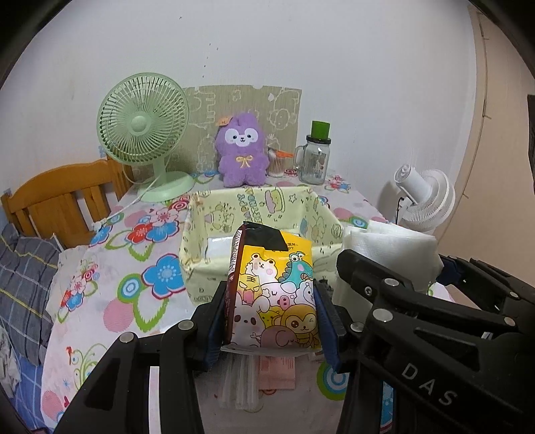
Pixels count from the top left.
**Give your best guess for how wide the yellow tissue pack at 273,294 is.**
To grasp the yellow tissue pack at 273,294, the gripper must open about 1.8 inches.

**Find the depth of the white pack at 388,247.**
The white pack at 388,247 sits 4.0 inches from the camera.

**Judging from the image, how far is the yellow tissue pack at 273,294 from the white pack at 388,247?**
Going straight from the yellow tissue pack at 273,294 to the white pack at 388,247 covers 2.7 inches.

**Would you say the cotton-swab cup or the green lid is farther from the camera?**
Of the cotton-swab cup and the green lid, the one with the larger depth is the cotton-swab cup.

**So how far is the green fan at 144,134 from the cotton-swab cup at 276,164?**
Measured point to point, the green fan and the cotton-swab cup are 15.0 inches apart.

